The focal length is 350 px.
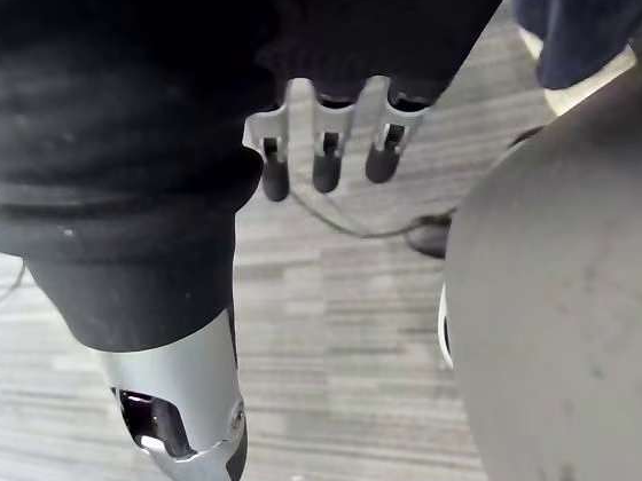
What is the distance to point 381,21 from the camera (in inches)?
3.06

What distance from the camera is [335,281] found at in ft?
2.145

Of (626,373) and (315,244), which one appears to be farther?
(315,244)

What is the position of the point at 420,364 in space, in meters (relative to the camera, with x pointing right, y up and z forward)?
(0.175, -0.220, 0.610)

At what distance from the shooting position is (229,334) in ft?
0.261

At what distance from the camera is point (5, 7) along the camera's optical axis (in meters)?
0.037

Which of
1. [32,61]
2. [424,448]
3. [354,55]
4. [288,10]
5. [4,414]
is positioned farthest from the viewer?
[4,414]

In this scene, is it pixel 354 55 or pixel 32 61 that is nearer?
pixel 32 61

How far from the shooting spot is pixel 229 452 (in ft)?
0.278

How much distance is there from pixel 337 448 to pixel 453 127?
0.622m

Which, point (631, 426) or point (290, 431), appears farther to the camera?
point (290, 431)

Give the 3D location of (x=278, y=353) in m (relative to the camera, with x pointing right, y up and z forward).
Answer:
(-0.085, -0.224, 0.680)

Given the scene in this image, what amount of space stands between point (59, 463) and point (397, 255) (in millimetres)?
926

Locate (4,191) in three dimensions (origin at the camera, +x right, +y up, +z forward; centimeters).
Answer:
(-4.6, 0.7, 4.9)

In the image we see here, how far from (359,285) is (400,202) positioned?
17.0cm

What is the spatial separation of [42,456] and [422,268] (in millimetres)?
996

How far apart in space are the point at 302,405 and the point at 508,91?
2.222 feet

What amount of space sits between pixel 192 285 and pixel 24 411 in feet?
3.695

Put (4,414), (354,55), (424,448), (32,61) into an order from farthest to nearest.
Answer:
(4,414) > (424,448) > (354,55) > (32,61)

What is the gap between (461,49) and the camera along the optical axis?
95 mm

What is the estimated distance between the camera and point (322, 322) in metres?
0.657

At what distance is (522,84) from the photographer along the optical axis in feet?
1.936

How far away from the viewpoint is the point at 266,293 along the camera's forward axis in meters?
0.691
